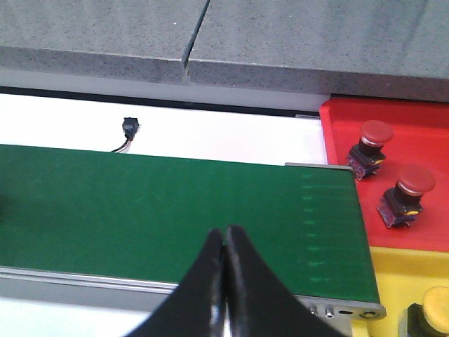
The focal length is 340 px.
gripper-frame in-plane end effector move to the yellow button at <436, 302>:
Right by 169 millimetres; down by 136 millimetres
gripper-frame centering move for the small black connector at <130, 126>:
Left by 145 millimetres; down by 63 millimetres
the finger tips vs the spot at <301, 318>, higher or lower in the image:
Higher
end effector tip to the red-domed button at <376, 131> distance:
361 millimetres
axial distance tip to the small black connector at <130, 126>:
406 millimetres
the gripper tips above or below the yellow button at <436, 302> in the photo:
Above
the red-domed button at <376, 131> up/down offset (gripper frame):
Down by 44 millimetres
